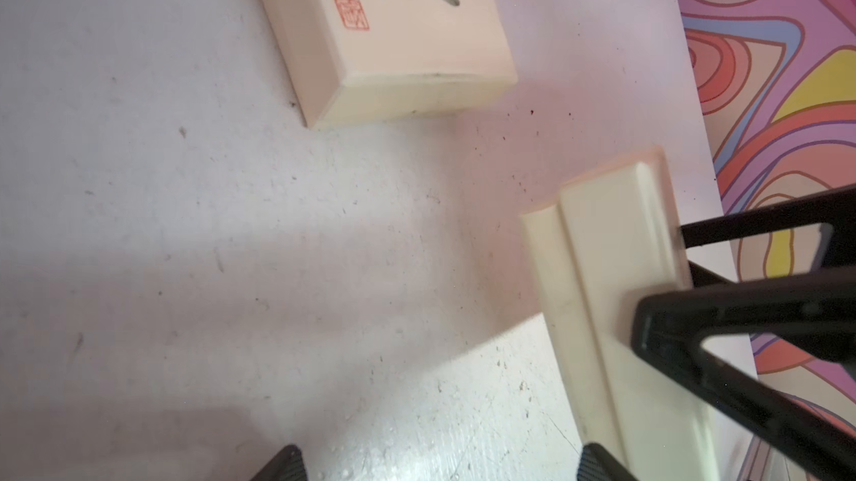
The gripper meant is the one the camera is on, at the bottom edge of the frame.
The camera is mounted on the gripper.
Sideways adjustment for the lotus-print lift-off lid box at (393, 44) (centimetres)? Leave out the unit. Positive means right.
-1.5

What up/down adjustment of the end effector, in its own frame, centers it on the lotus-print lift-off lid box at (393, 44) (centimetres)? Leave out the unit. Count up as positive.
10.0

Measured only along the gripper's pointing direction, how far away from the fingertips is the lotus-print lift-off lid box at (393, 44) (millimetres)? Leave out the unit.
62

